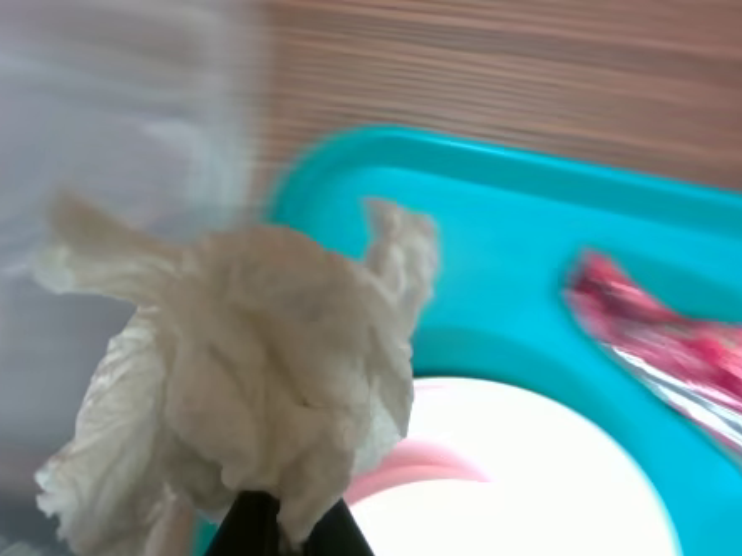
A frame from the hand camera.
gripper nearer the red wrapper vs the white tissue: The white tissue.
